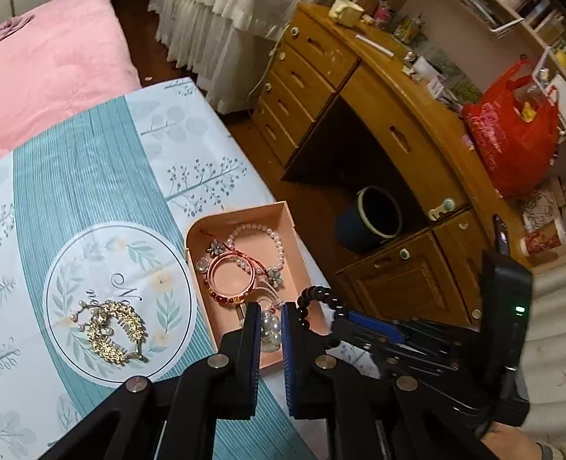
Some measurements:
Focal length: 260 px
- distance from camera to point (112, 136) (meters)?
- That's 0.327 meters.
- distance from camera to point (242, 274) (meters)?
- That's 0.319 meters.
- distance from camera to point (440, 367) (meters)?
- That's 0.135 meters.
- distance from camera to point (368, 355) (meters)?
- That's 0.338 meters.
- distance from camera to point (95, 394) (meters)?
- That's 0.199 meters.
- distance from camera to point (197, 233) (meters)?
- That's 0.298 meters.
